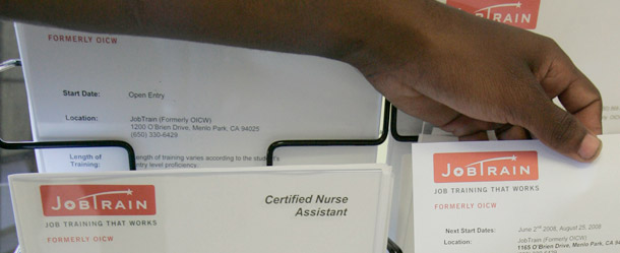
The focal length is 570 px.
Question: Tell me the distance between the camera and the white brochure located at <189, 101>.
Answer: 13.4 inches

